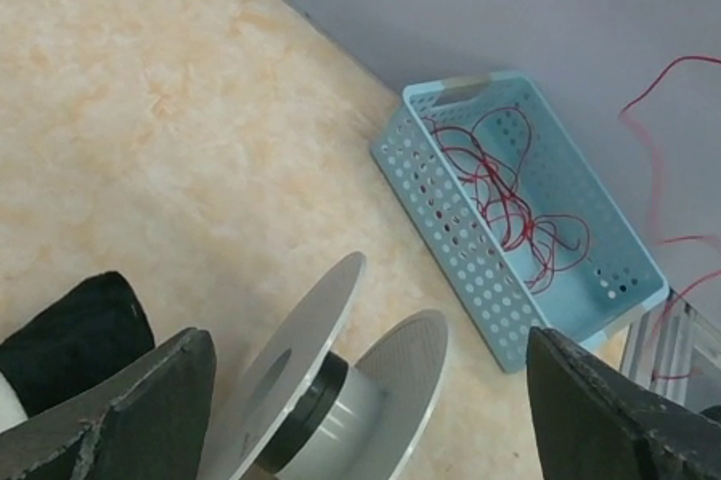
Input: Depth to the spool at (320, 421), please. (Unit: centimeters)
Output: 39.0cm
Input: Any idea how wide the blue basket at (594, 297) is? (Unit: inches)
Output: 11.8in
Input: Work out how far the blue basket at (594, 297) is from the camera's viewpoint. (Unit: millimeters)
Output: 788mm
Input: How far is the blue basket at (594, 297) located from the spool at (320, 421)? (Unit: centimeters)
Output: 49.2cm
